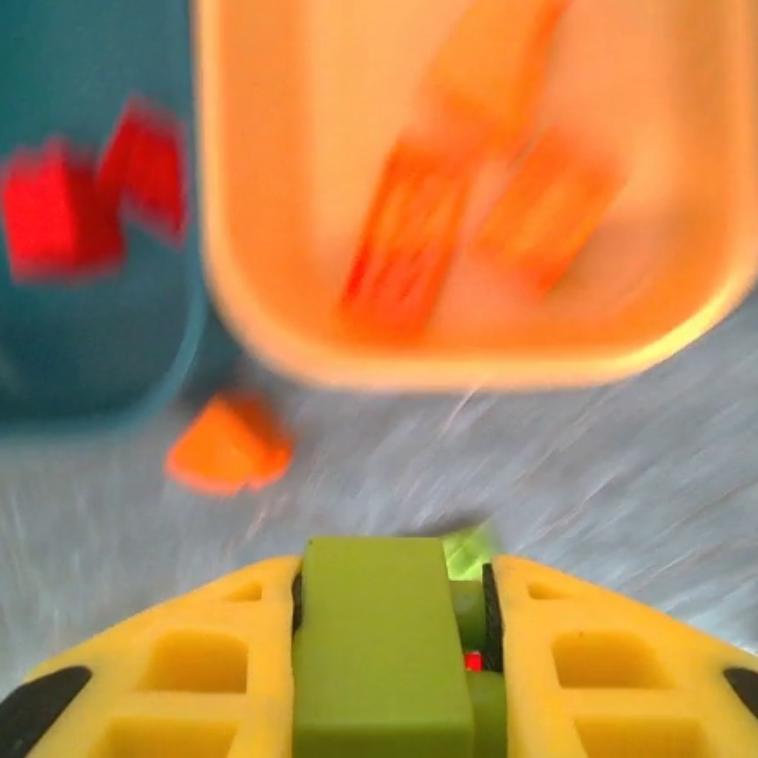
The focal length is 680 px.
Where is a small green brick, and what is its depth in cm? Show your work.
Location: (379, 667)
Opposite edges: (293, 647), (460, 647)
Size in the image = 460 - 293 = 167 px
Physical size ~ 1.7 cm
Distance = focal length * physical size / size in the image = 680 * 1.7 / 167 = 6.9 cm
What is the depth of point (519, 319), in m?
0.25
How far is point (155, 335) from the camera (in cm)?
28.9
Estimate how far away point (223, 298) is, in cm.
21.2
